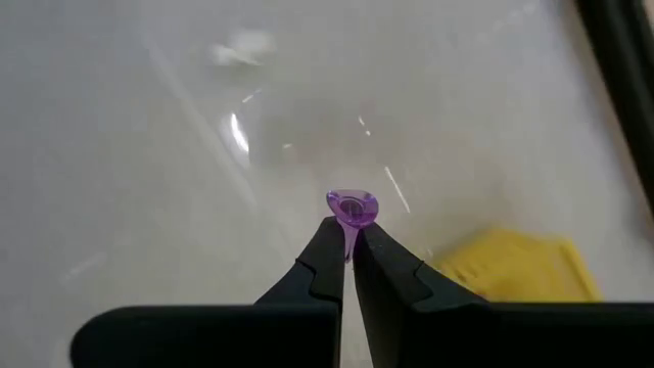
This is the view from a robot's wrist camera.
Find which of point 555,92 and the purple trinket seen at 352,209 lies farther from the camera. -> Point 555,92
